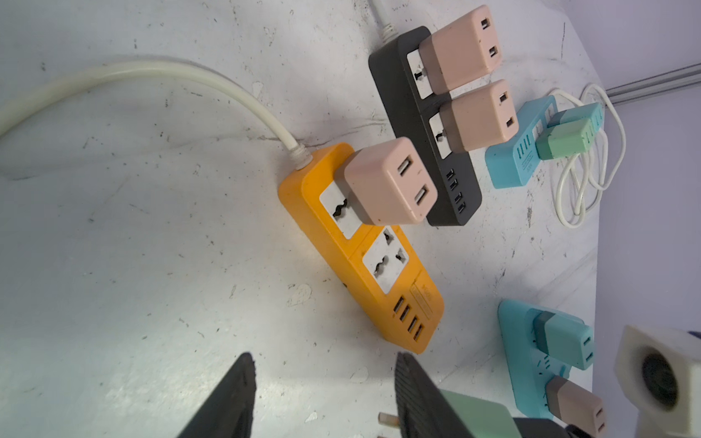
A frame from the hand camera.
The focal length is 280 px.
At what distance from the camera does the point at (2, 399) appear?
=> Depth: 10.6 cm.
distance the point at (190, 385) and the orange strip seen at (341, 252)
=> 10.8 cm
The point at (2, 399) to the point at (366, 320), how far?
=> I get 19.7 cm.
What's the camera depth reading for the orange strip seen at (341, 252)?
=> Depth: 17.7 cm.
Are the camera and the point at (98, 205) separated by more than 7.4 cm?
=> yep
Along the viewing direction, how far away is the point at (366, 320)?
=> Maybe 22.8 cm.
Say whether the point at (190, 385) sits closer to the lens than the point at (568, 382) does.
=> yep
